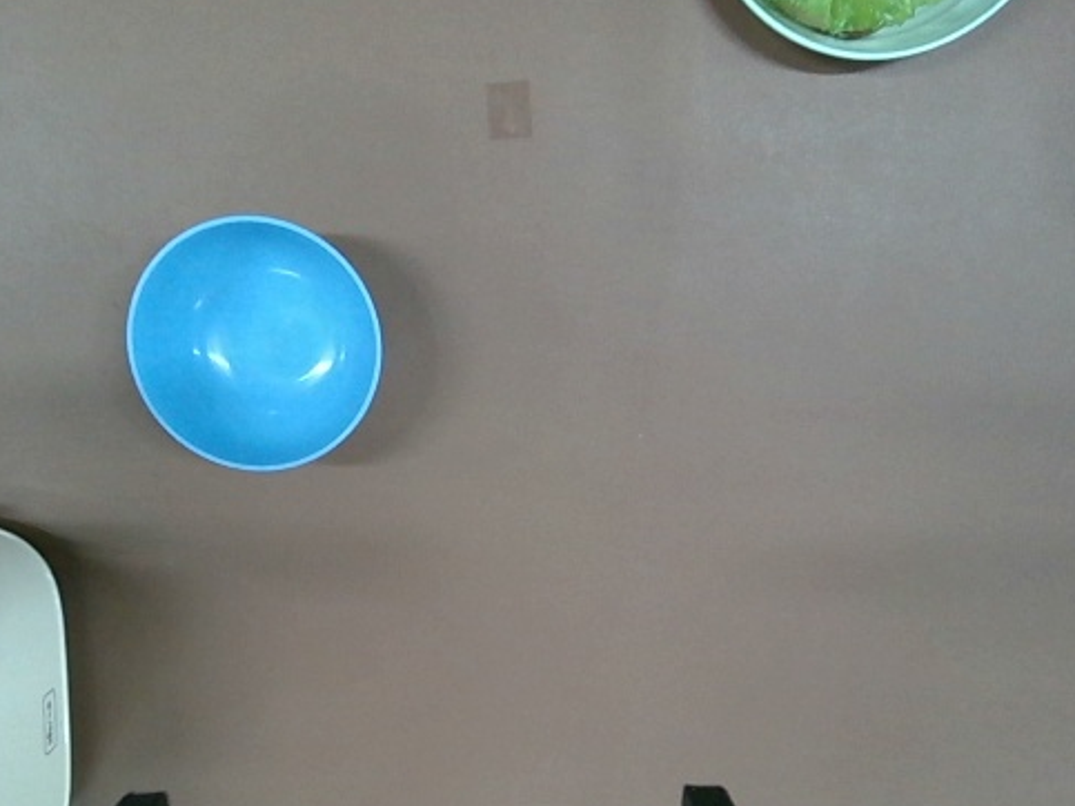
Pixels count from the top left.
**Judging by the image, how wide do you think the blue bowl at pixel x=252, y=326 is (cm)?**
roughly 13.4 cm

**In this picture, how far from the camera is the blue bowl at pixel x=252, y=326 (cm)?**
roughly 49.4 cm

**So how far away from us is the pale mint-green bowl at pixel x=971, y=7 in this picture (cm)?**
roughly 45.2 cm

